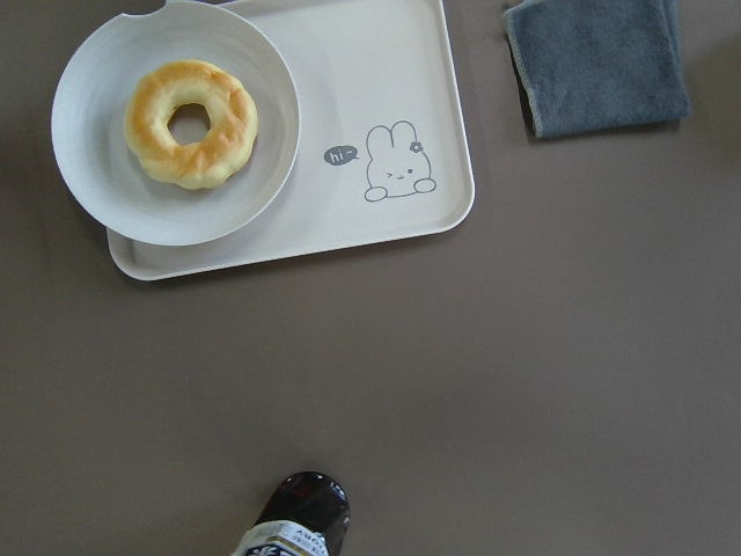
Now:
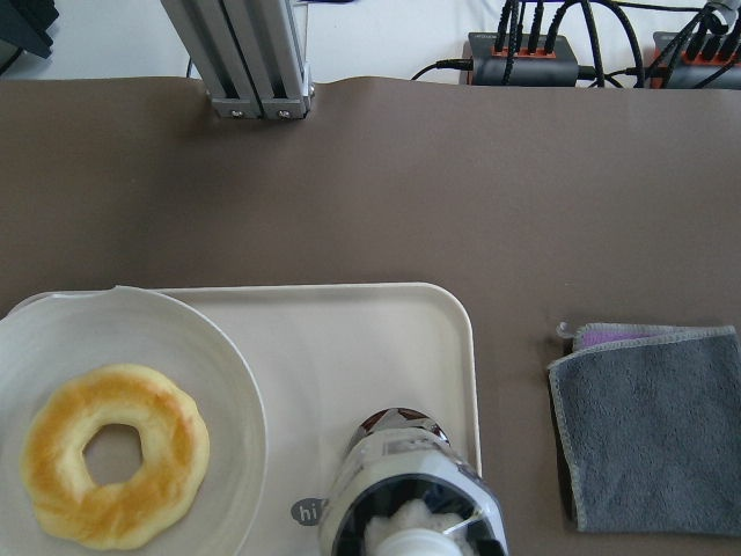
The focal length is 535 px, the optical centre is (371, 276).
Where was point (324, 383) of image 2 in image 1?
[334, 64]
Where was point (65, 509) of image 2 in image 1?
[163, 157]
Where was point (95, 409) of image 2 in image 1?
[170, 87]
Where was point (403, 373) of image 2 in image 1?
[393, 47]
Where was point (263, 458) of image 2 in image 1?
[296, 112]
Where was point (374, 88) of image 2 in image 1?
out of view
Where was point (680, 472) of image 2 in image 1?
[613, 82]
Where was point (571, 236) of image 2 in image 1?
out of view
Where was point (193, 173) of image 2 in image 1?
out of view
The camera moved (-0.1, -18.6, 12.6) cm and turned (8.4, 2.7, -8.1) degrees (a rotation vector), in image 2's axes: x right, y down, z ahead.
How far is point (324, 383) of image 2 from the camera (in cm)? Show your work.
Match in image 1: (334, 64)
Lens distortion: small
With the camera's turn undone = (334, 64) rotated by (-8.4, -2.7, 8.1) degrees = (335, 145)
Parallax in y = 145 - 383 = -238 px
Pixels from centre = 145 - 276 = -131 px
Depth = (focal length * move down - pixels from centre * move ahead) / parallax = (535 * (-18.6) - (-131) * 12.6) / (-238) = (-9951 - (-1650.6)) / (-238) = -8300.4 / (-238) = 34.9 cm
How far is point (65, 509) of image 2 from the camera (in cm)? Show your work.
Match in image 1: (163, 157)
Lens distortion: small
With the camera's turn undone = (163, 157) rotated by (-8.4, -2.7, 8.1) degrees = (153, 206)
Parallax in y = 206 - 509 = -303 px
Pixels from centre = 206 - 276 = -70 px
Depth = (focal length * move down - pixels from centre * move ahead) / parallax = (535 * (-18.6) - (-70) * 12.6) / (-303) = (-9951 - (-882)) / (-303) = -9069 / (-303) = 29.9 cm
